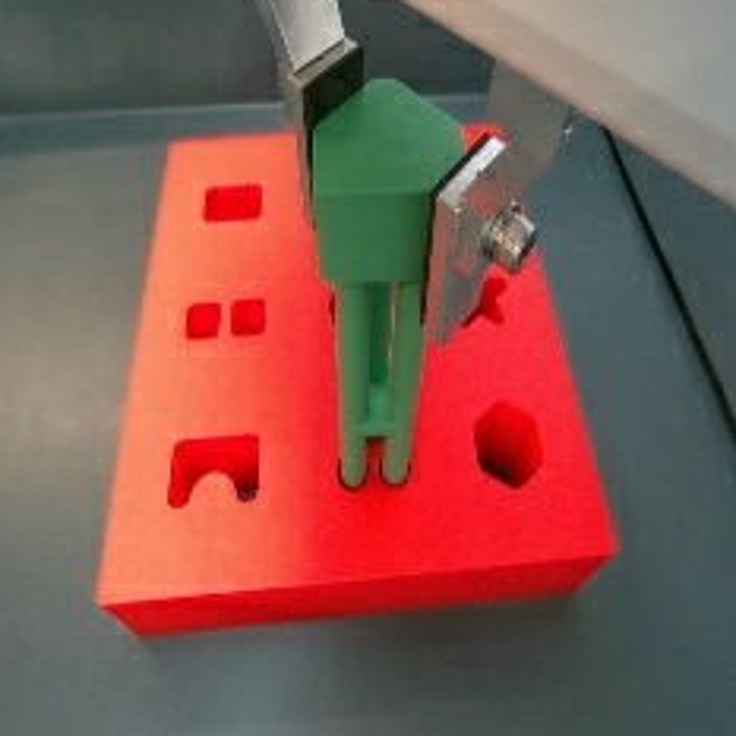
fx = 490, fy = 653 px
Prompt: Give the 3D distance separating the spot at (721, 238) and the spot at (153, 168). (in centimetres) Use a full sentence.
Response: The spot at (721, 238) and the spot at (153, 168) are 41.3 cm apart.

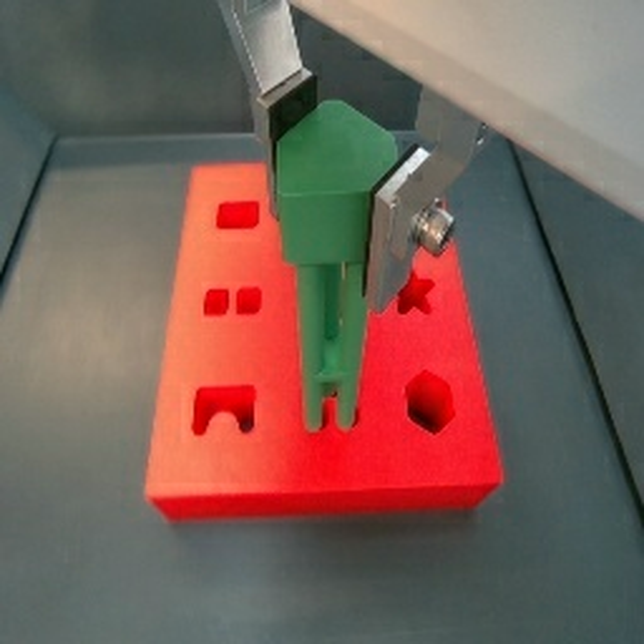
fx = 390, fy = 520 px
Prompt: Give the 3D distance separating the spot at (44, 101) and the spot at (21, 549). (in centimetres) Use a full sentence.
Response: The spot at (44, 101) and the spot at (21, 549) are 35.1 cm apart.

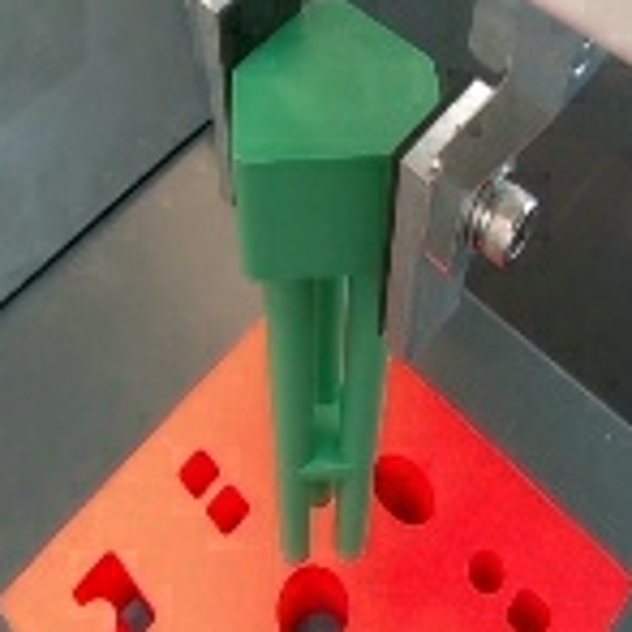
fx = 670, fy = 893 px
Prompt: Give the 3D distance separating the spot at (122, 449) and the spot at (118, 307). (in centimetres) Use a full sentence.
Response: The spot at (122, 449) and the spot at (118, 307) are 9.3 cm apart.

